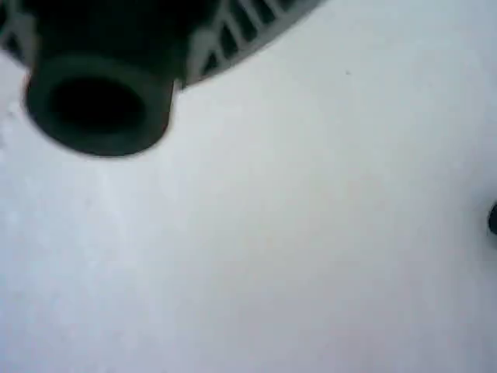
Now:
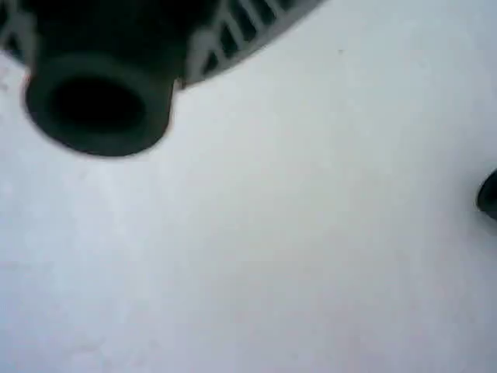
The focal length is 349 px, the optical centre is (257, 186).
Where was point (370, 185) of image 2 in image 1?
[366, 172]
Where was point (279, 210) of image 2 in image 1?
[274, 198]
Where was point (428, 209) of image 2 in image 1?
[423, 195]
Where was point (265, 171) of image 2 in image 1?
[260, 158]
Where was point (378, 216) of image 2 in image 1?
[374, 203]
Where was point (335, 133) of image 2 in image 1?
[330, 119]
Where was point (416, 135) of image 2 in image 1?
[412, 121]
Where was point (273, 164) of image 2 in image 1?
[268, 151]
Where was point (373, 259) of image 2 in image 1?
[368, 246]
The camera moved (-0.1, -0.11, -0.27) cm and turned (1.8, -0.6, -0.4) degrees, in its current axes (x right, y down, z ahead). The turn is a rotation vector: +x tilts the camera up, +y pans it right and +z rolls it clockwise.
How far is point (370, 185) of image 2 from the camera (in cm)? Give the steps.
Match in image 1: (366, 172)
Lens distortion: small
Without the rotation = (366, 172) rotated by (-1.8, 0.6, 0.4) degrees = (370, 184)
Shift in y = 184 - 185 = -1 px, too small to triangulate
Depth ≈ 22.7 cm
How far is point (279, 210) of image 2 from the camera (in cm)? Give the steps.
Match in image 1: (274, 198)
Lens distortion: small
Without the rotation = (274, 198) rotated by (-1.8, 0.6, 0.4) degrees = (278, 209)
Shift in x = 278 - 279 = -1 px, too small to triangulate
Depth ≈ 23.9 cm
